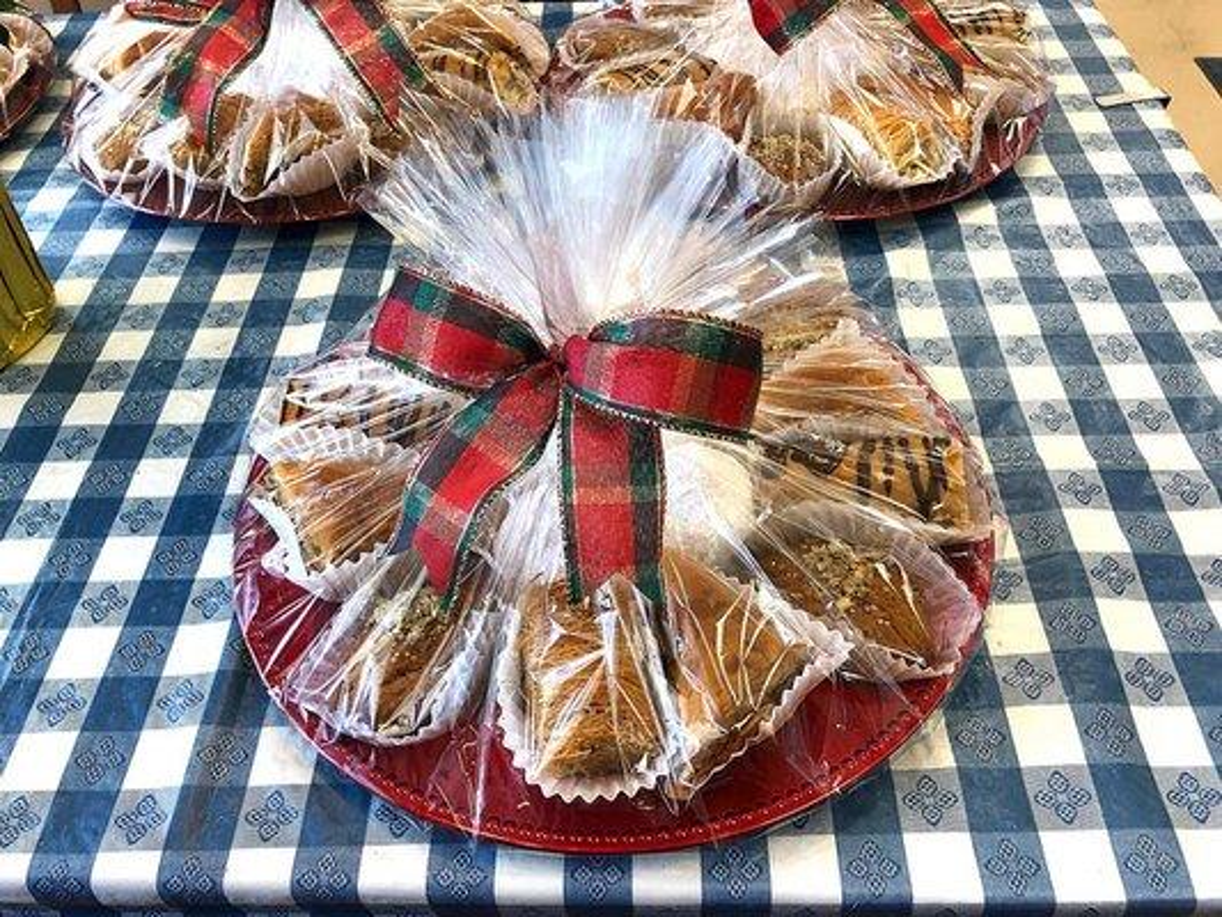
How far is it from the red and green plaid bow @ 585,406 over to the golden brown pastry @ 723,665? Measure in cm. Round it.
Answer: I'd say 12 cm.
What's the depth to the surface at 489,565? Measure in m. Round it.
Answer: Around 0.78 m.
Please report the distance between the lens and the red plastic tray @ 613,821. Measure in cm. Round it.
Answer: Maybe 73 cm.
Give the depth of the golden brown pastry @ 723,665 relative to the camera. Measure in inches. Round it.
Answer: About 29 in from the camera.
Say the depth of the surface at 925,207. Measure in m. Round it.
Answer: That's 1.03 m.
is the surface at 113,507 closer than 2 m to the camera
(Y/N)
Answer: Y
